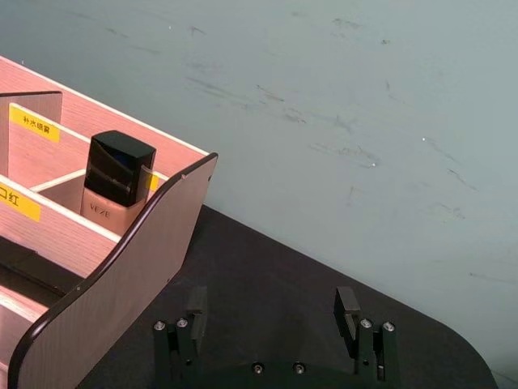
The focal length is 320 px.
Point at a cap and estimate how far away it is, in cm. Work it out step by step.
Pixel: (119, 165)
Endpoints: (113, 201), (125, 134)
Apparent size = √((125 − 113)² + (201 − 134)²) = 68 px
Physical size ≈ 4.8 cm
Depth = focal length × physical size ÷ apparent size = 320 × 4.8 ÷ 68 = 22.6 cm
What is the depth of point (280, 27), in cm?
38.8
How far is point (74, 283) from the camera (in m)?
0.204
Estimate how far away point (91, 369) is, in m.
0.226
